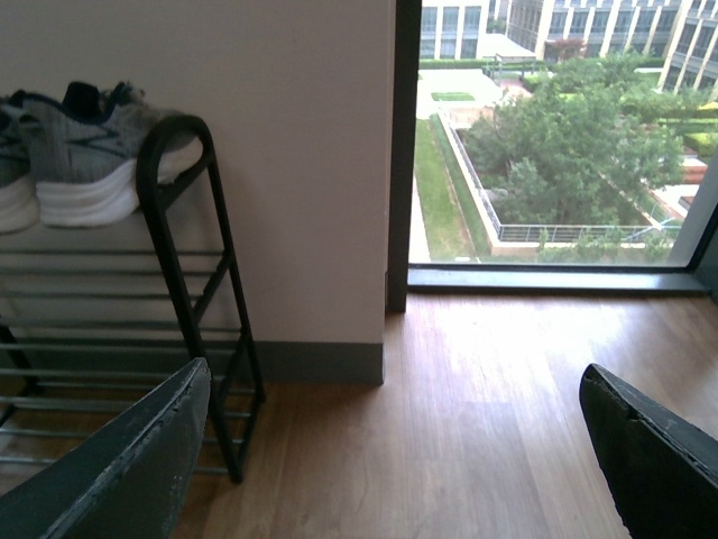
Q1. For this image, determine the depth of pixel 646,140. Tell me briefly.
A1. 968 millimeters.

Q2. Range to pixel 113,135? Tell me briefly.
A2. Roughly 406 millimeters from the viewpoint.

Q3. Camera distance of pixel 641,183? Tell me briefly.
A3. I'd say 1024 millimeters.

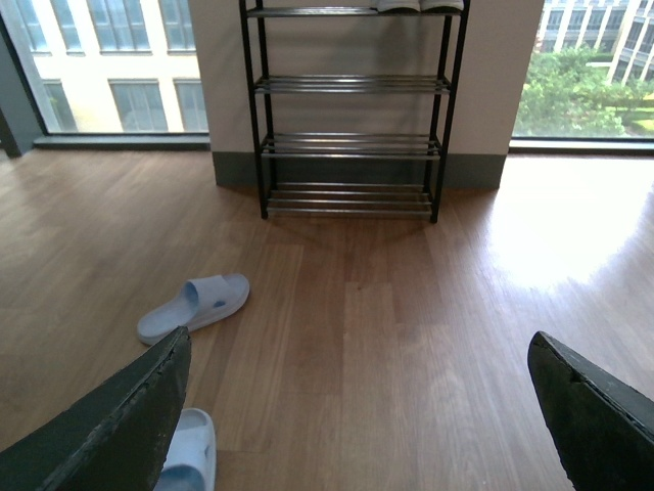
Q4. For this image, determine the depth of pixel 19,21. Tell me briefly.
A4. 1563 millimeters.

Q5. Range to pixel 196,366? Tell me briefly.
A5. Roughly 741 millimeters from the viewpoint.

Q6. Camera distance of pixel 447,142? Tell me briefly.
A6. I'd say 1118 millimeters.

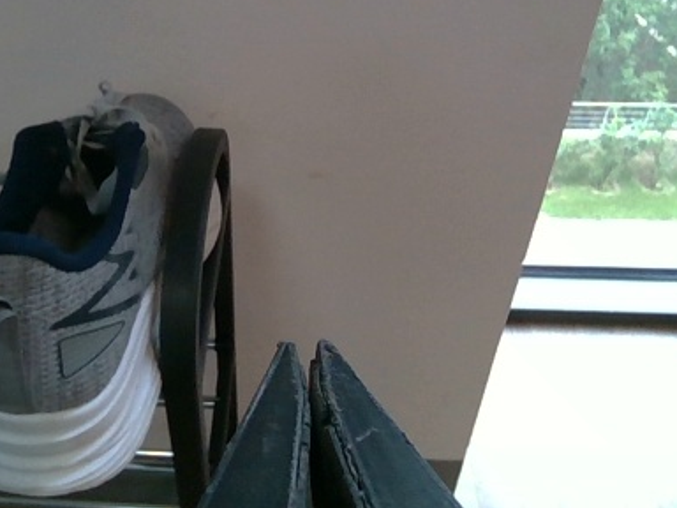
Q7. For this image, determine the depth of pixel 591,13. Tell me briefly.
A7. 452 millimeters.

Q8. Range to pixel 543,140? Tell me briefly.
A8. Roughly 512 millimeters from the viewpoint.

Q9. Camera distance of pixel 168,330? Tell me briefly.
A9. I'd say 315 millimeters.

